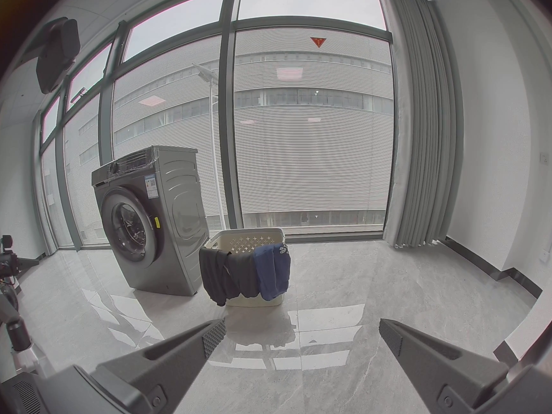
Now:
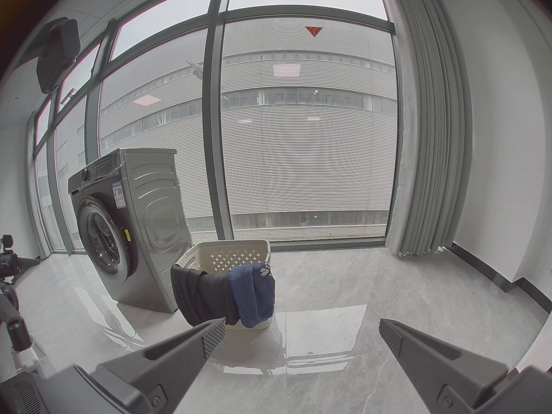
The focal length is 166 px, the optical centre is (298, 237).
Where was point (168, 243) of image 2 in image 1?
[188, 235]
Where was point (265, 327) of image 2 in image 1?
[279, 304]
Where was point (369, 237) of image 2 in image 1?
[368, 231]
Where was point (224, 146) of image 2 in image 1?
[235, 145]
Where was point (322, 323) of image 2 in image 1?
[328, 301]
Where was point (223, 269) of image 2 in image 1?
[243, 251]
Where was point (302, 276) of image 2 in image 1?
[308, 264]
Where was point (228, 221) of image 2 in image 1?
[240, 215]
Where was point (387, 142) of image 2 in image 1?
[384, 142]
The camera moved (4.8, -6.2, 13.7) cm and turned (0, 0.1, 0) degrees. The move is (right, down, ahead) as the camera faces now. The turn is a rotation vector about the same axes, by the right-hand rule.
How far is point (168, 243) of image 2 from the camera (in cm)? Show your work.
In image 1: (188, 235)
Lens distortion: too large to triangulate
Estimated depth ≈ 73.9 cm
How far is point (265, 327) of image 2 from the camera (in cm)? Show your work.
In image 1: (279, 304)
Lens distortion: too large to triangulate
Estimated depth ≈ 70.3 cm
